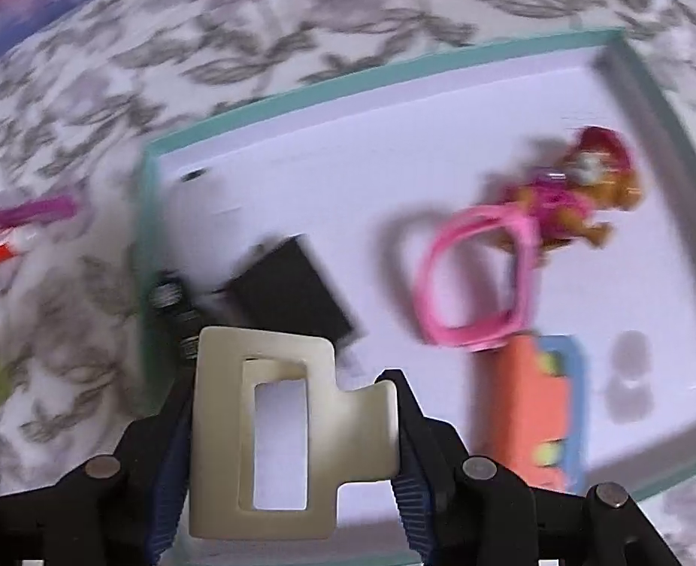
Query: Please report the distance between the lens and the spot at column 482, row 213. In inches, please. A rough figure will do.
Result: about 7 inches
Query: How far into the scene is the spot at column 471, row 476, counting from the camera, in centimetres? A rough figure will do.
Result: about 8 centimetres
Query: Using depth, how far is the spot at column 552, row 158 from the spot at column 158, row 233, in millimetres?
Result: about 217 millimetres
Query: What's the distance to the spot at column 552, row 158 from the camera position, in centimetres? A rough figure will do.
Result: about 22 centimetres
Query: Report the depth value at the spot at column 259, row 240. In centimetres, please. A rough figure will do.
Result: about 24 centimetres
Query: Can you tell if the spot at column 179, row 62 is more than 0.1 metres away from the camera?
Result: yes
